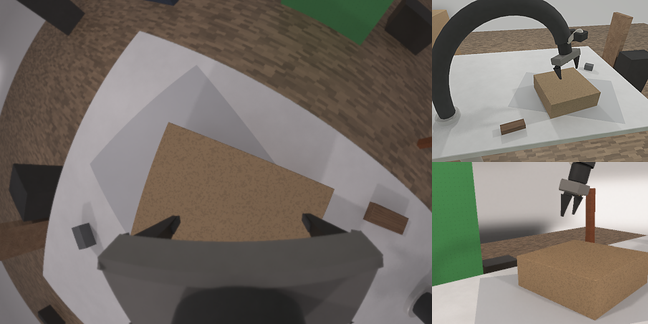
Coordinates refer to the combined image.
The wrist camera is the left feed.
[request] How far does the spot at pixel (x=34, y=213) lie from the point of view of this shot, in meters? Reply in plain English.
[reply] In camera coordinates, the spot at pixel (x=34, y=213) has a depth of 0.849 m.
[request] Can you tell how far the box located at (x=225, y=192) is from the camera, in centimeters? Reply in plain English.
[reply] Seen from the camera, the box located at (x=225, y=192) lies at a depth of 22.6 cm.
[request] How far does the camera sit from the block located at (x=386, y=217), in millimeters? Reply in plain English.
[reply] The range from the camera to the block located at (x=386, y=217) is 226 mm.
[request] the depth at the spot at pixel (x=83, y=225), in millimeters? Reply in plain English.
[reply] The spot at pixel (x=83, y=225) appears at a camera distance of 344 mm.
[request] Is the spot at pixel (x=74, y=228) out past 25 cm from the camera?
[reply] Yes.
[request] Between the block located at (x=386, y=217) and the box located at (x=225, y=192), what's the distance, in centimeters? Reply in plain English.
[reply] A string stretched from the block located at (x=386, y=217) to the box located at (x=225, y=192) would measure 26.3 cm.
